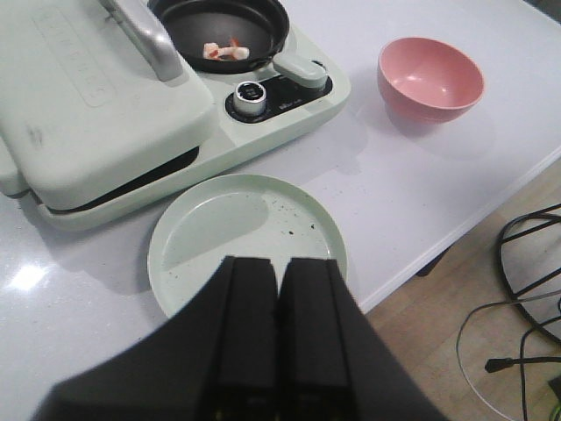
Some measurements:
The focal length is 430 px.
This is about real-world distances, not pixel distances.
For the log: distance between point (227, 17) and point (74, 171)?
about 12.4 in

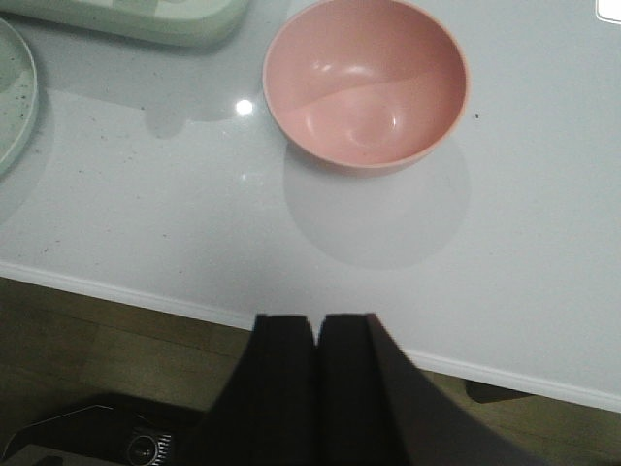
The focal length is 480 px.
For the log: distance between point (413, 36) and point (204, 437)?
about 12.7 in

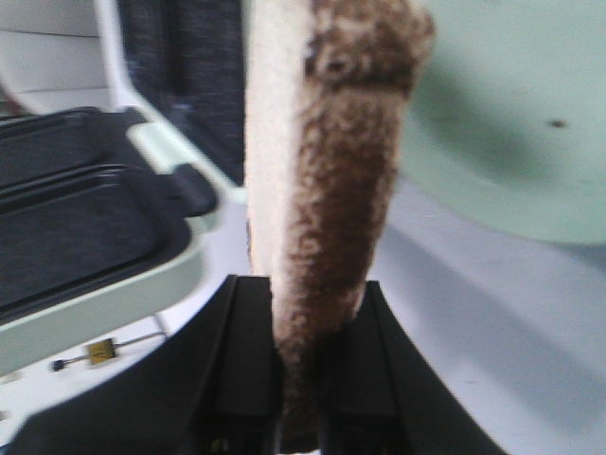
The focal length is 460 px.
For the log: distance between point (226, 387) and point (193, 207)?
about 7.7 in

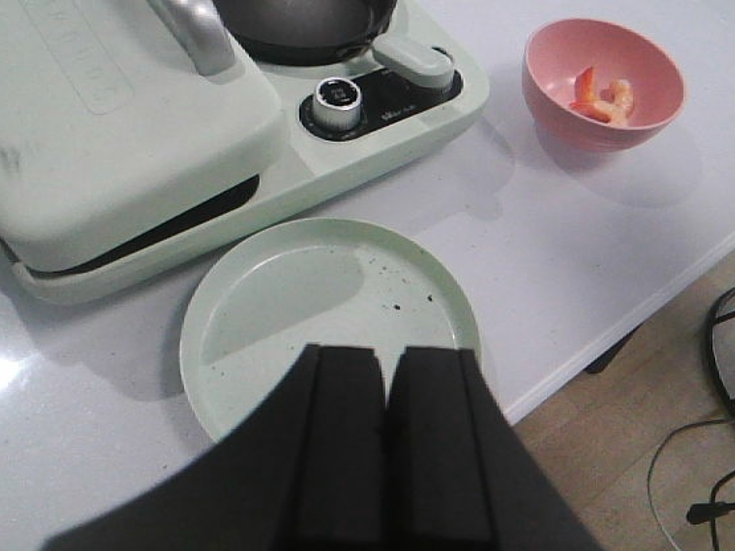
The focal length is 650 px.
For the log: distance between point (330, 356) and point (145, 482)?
about 11.8 in

